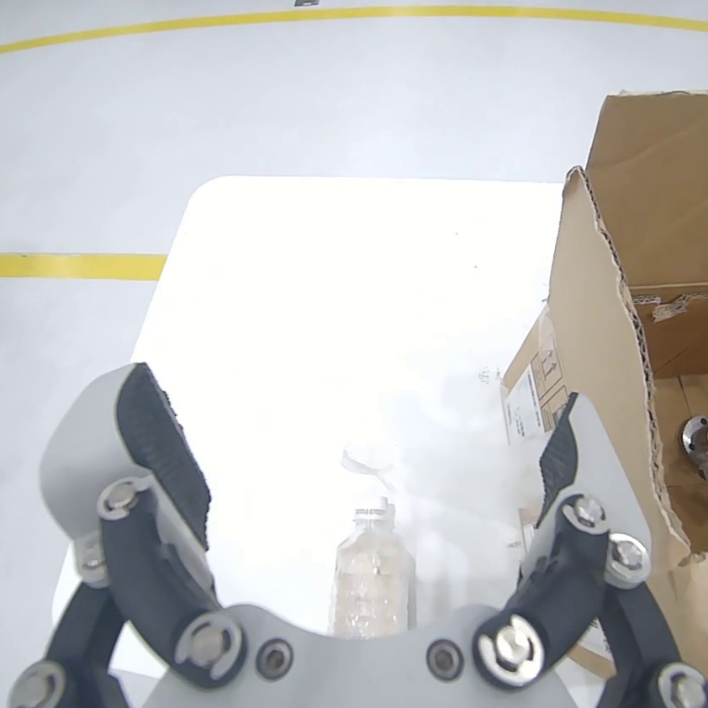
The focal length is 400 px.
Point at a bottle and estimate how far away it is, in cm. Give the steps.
Pixel: (373, 565)
Edge pixels: (335, 565), (413, 571)
Span in the image = √((413 - 335)² + (571 - 565)²) = 78 px
Actual span ≈ 6.7 cm
Distance from the camera = focal length · actual span / span in the image = 400 · 6.7 / 78 = 34.4 cm
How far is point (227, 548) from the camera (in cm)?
37.3
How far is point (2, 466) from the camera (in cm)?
104.9
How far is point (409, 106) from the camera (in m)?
1.50
